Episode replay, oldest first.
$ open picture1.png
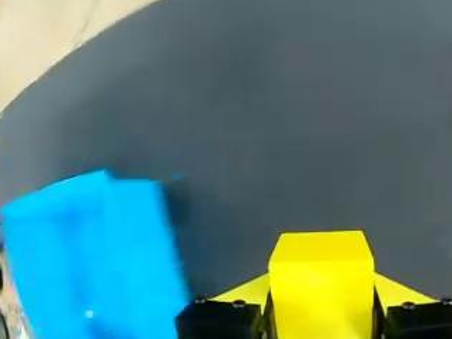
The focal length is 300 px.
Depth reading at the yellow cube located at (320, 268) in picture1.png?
3.7 inches

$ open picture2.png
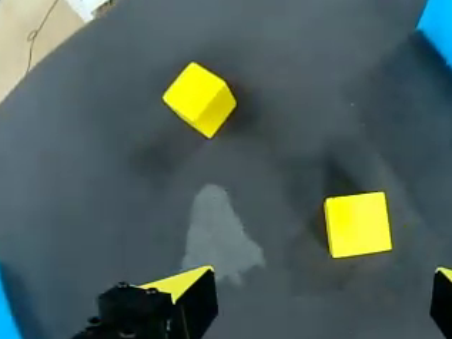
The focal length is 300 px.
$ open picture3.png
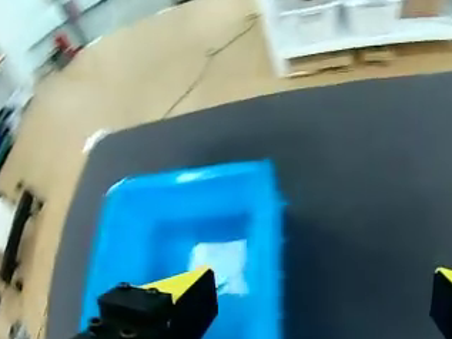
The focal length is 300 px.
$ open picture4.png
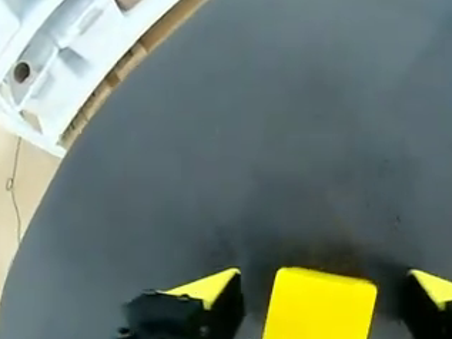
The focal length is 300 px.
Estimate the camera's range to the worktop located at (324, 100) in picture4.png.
5.1 inches

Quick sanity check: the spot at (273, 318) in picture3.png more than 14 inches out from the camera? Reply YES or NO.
NO

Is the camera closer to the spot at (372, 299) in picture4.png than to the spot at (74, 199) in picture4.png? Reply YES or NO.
YES

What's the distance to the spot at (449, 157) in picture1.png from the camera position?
6.3 inches

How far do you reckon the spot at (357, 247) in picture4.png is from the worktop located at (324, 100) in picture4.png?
2.7 inches

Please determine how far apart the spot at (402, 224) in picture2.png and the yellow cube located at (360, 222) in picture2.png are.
1.7 inches

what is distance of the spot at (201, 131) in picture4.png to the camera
5.8 inches

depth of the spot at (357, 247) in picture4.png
4.1 inches

